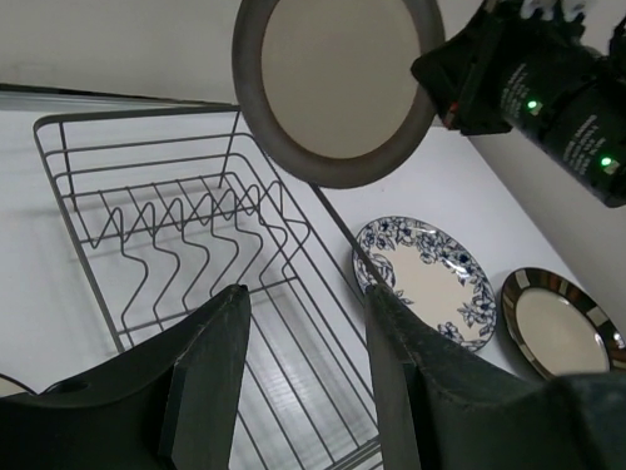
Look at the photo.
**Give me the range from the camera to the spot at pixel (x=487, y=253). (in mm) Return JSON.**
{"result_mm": 767}

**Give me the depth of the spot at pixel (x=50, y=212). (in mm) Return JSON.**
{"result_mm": 518}

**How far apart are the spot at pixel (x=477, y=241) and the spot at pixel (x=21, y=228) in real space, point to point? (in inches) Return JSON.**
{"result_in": 24.6}

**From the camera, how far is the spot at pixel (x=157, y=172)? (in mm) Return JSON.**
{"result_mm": 612}

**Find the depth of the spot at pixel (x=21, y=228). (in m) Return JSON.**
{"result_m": 0.494}

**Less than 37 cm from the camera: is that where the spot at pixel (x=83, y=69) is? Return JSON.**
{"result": false}

